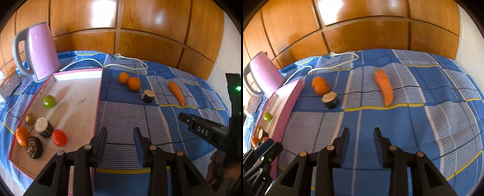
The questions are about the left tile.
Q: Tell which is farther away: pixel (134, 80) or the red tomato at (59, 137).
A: pixel (134, 80)
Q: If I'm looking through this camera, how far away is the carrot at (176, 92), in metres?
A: about 0.258 metres
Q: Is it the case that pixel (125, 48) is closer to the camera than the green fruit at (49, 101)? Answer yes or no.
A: no
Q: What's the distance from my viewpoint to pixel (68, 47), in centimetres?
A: about 37.6 centimetres
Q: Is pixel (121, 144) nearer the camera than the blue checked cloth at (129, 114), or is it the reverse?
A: pixel (121, 144)
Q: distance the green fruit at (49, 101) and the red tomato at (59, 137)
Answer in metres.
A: about 0.099 metres
